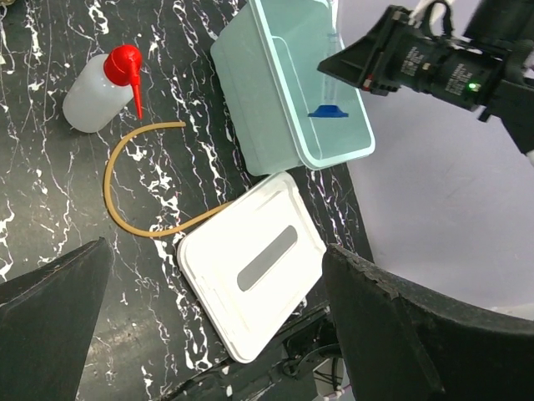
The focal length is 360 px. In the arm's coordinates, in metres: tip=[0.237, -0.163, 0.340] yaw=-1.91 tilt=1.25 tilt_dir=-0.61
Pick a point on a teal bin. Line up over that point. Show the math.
Teal bin: pixel (270, 46)
Where the gripper would land: (31, 284)
Gap right in the picture ≈ 0.236 m
Gap up in the picture ≈ 0.334 m
Picture right, in the arm's axes = (cos(yaw), sin(yaw)) = (cos(-1.91), sin(-1.91)) = (-0.333, -0.943)
Picture up, in the arm's axes = (-sin(yaw), cos(yaw)) = (0.943, -0.333)
Move = gap right × picture right + gap up × picture up = 0.236 × (-0.333, -0.943) + 0.334 × (0.943, -0.333) = (0.236, -0.334) m
Target = tip + move = (0.237, -0.163) + (0.236, -0.334) = (0.473, -0.497) m
Length of the move = √(0.236² + (-0.334)²) = 0.409 m
Already lined up (within 0.02 m)? 0.409 ≥ 0.02, so no
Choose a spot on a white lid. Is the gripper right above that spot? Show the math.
White lid: pixel (253, 251)
Where the gripper would land: (31, 284)
Gap right in the picture ≈ 0.314 m
Gap up in the picture ≈ 0.063 m
Picture right, in the arm's axes = (cos(yaw), sin(yaw)) = (cos(-1.91), sin(-1.91)) = (-0.333, -0.943)
Picture up, in the arm's axes = (-sin(yaw), cos(yaw)) = (0.943, -0.333)
Move = gap right × picture right + gap up × picture up = 0.314 × (-0.333, -0.943) + 0.063 × (0.943, -0.333) = (-0.045, -0.317) m
Target = tip + move = (0.237, -0.163) + (-0.045, -0.317) = (0.192, -0.480) m
Length of the move = √((-0.045)² + (-0.317)²) = 0.320 m
Lined up (within 0.02 m)? 0.320 ≥ 0.02, so no
